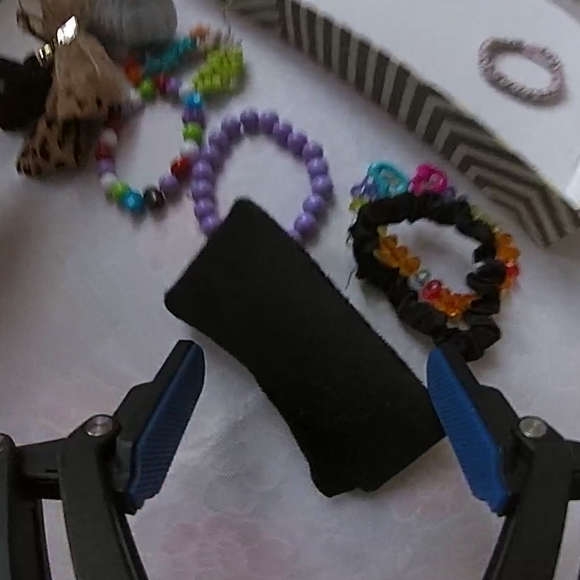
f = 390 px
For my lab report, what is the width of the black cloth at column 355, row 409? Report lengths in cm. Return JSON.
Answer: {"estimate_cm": 4.1}
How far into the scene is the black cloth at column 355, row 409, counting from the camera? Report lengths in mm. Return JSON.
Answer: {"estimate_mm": 118}
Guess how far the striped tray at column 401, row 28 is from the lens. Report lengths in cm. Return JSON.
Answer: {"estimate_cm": 20.7}
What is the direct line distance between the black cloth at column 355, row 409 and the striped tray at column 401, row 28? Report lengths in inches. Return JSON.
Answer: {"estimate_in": 8.3}
